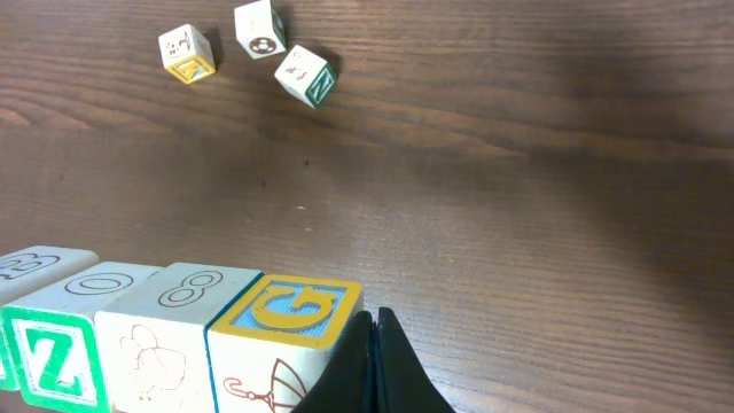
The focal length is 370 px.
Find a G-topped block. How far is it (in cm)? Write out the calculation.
Pixel: (273, 336)
Opposite edges: (209, 344), (333, 344)
Span in the image = 333 - 209 = 124 px
Real span ≈ 2.8 cm
Depth = focal length × real span / span in the image = 370 × 2.8 / 124 = 8.4 cm
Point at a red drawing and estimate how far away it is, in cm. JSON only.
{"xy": [283, 374], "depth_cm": 7.9}
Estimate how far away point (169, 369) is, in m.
0.086
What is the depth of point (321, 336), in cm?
8.0
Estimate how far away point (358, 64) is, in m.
0.297
